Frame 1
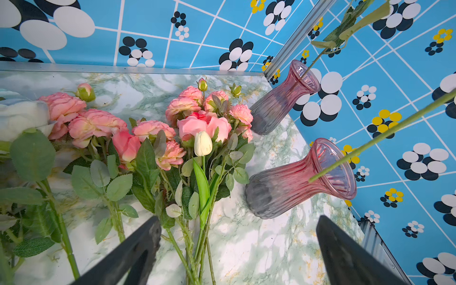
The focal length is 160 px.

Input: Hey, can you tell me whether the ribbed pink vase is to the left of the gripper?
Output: No
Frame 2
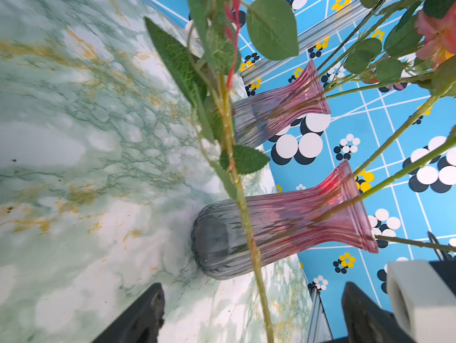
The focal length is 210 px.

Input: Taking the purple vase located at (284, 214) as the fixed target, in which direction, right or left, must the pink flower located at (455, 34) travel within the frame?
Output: Left
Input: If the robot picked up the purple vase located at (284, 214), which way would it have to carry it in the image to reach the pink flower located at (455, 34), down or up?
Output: Up
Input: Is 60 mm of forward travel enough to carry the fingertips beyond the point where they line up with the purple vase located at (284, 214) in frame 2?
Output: No
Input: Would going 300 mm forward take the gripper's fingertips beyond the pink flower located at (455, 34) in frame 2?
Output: Yes
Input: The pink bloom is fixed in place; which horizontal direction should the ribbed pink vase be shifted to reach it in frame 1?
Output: Left
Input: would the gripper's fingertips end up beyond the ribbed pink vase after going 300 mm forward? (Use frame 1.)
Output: Yes
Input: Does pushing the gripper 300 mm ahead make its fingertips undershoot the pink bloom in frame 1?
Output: No
